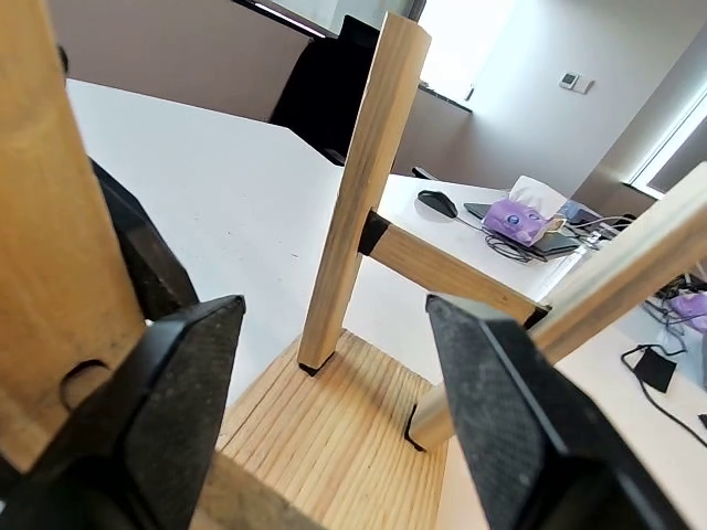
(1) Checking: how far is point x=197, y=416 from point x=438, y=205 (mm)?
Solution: About 616 mm.
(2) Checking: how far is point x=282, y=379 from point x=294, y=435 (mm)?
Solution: About 31 mm.
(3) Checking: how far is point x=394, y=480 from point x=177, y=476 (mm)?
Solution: About 123 mm.
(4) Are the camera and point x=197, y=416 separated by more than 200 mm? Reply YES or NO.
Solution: NO
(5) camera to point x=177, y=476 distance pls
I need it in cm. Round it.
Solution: Somewhere near 7 cm.
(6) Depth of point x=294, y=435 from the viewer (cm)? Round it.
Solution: 16 cm or so.
